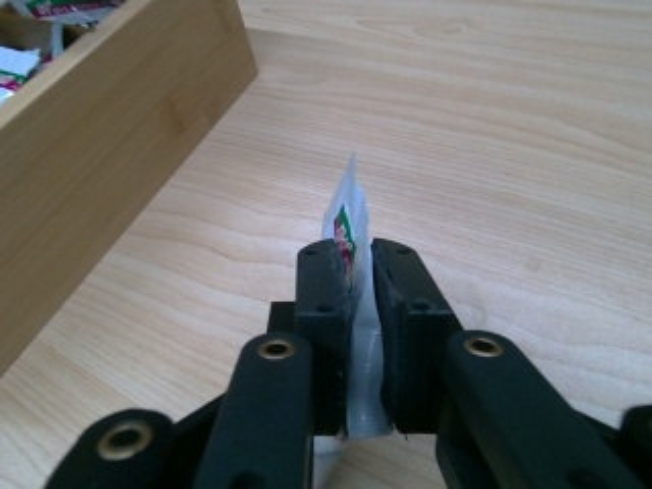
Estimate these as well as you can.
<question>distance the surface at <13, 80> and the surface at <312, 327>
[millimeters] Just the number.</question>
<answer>165</answer>
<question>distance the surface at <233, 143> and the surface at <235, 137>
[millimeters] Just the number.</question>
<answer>5</answer>
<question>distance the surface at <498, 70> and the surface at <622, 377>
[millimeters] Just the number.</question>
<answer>167</answer>
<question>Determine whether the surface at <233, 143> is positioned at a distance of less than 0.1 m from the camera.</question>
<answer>No</answer>
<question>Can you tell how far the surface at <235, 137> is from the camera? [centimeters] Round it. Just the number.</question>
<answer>24</answer>
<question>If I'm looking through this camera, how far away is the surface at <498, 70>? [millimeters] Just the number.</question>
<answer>241</answer>
